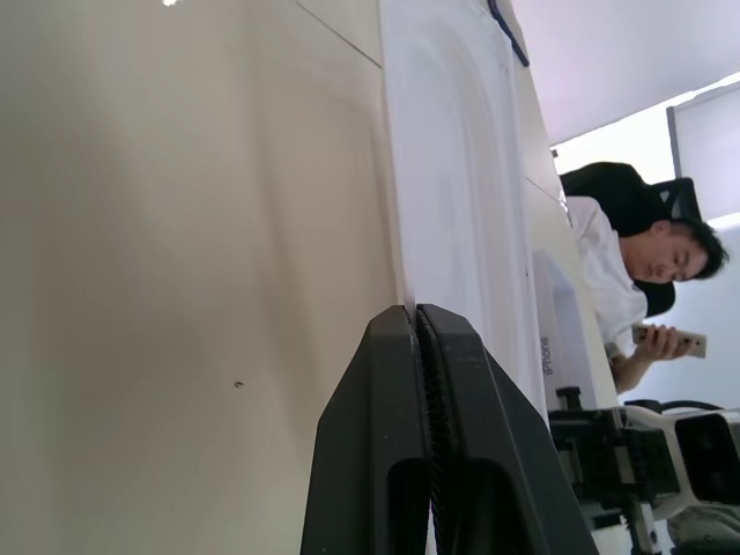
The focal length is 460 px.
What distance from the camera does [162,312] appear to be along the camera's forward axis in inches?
4.62

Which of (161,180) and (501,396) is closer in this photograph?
(501,396)

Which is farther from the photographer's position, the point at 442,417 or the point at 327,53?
the point at 327,53

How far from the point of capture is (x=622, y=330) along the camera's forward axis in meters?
1.148

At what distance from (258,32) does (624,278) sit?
120.7 cm

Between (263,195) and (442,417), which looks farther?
(263,195)

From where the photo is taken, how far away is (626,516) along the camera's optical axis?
0.813 ft

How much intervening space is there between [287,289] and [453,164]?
0.079 meters

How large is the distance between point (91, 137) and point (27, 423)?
0.228ft

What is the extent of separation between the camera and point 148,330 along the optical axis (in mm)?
113

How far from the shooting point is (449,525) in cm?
6.3

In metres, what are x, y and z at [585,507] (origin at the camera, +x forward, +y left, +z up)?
(0.256, -0.124, -0.130)

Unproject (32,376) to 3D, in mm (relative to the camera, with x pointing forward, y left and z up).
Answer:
(91, 68, -20)

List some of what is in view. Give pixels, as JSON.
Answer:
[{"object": "seated person", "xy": [629, 271]}]

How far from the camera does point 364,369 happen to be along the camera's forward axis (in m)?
0.073

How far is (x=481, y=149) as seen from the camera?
0.630ft

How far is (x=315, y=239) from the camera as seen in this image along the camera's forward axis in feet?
0.583

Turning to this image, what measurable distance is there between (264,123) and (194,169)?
0.143ft
